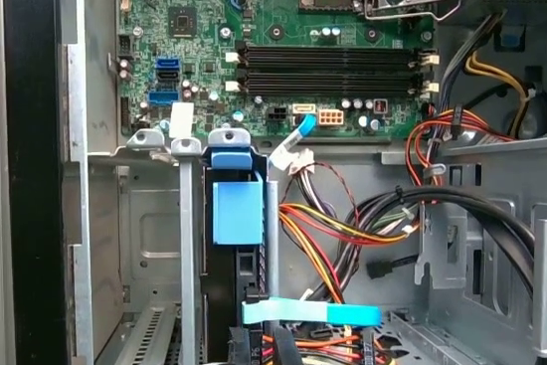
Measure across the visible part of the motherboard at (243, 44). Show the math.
Physical span ≈ 24.1 cm
Endpoints: (118, 44), (431, 44)
Apparent span = 431 - 118 = 313 px
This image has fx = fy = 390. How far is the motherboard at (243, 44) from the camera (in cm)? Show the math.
Depth = focal length * physical span / apparent span = 390 * 24.1 / 313 = 30.0 cm
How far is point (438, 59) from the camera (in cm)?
29.1
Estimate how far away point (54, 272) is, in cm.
14.6
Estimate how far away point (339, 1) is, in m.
0.30
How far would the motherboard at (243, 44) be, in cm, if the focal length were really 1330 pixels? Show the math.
Depth = focal length * physical span / apparent span = 1330 * 24.1 / 313 = 102.4 cm
